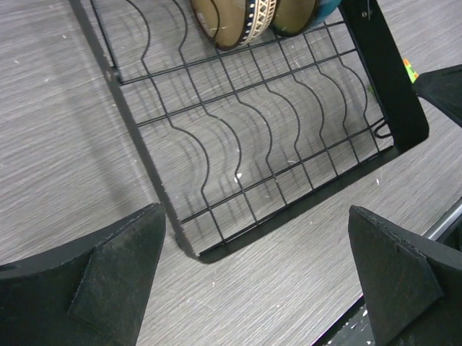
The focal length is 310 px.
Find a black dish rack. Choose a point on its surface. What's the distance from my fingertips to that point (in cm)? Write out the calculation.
Where the fingertips would meet: at (255, 212), depth ≈ 14.9 cm
Black dish rack: at (260, 125), depth ≈ 33.0 cm
Forward = object depth − fingertip depth = 33.0 − 14.9 = 18.1 cm
Right of the fingertips ≈ 0.2 cm
Down from the fingertips ≈ -7.0 cm
Total distance = √(forward² + right² + down²) = √(18.1² + 0.2² + (-7.0)²) = 19.4 cm
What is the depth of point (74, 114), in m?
0.26
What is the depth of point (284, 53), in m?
0.33
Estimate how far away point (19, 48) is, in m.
0.25
